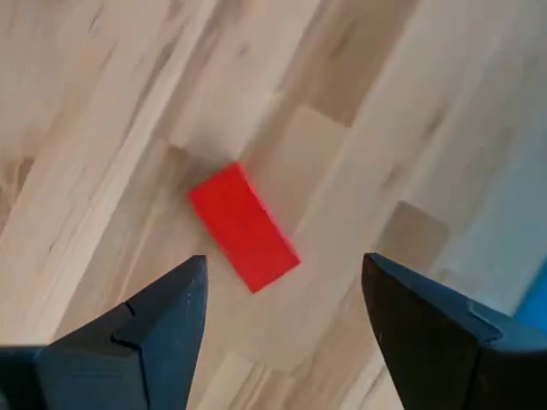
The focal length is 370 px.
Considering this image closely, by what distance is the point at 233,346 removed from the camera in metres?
0.21

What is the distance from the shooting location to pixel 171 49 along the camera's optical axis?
173 millimetres

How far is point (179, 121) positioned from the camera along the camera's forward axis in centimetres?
18.0

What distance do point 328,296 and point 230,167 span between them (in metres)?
0.09

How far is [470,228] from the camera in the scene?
0.21 metres

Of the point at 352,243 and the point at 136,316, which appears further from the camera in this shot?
the point at 352,243

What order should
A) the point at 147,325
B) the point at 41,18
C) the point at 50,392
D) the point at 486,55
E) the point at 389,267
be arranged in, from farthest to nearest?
the point at 486,55 > the point at 41,18 > the point at 389,267 > the point at 147,325 > the point at 50,392

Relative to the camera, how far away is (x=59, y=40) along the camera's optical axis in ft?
0.54

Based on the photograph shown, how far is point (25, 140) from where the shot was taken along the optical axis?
17.0 centimetres

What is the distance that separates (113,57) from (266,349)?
0.17 metres

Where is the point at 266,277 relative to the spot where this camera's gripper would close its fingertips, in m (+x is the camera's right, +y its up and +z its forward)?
(-0.009, -0.018, 0.082)

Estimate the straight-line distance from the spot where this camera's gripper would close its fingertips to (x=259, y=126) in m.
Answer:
0.10

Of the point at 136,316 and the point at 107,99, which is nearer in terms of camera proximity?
the point at 136,316

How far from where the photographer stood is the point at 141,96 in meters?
0.17

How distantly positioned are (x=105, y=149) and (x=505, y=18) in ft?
0.70

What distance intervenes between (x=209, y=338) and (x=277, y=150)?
4.32 inches

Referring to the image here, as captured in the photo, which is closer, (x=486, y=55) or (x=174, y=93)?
(x=174, y=93)

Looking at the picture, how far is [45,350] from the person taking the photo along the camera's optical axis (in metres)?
0.04

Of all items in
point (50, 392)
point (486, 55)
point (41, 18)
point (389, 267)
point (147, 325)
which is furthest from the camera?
point (486, 55)

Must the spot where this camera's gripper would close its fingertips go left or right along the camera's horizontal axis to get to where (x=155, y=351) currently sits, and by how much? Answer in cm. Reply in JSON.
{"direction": "left", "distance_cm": 2.5}

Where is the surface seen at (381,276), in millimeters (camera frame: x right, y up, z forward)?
(27, -18, 94)

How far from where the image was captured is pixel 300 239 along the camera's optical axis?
0.20 meters

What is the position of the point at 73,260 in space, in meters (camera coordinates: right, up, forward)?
(-0.103, -0.029, 0.185)

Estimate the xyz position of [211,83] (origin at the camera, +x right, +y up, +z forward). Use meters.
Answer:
(-0.030, 0.059, 0.179)

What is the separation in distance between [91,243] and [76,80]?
80 mm

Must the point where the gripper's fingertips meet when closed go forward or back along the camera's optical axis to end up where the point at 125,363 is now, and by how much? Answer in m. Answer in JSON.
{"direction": "back", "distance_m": 0.058}

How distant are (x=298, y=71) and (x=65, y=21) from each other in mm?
111
